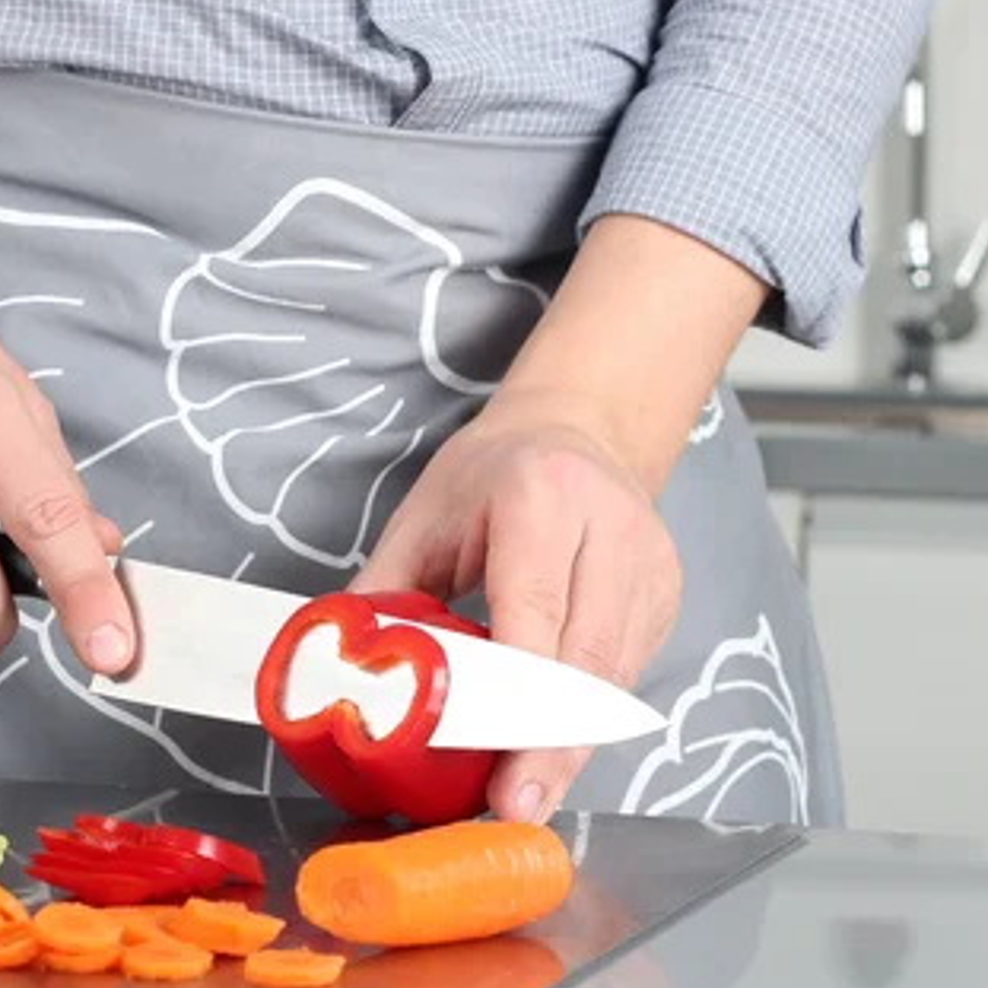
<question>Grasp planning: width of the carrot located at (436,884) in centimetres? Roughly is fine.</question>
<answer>3 centimetres</answer>
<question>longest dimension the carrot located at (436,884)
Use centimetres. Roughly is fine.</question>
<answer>8 centimetres</answer>
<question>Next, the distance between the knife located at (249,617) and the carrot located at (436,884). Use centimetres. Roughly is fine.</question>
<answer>18 centimetres</answer>
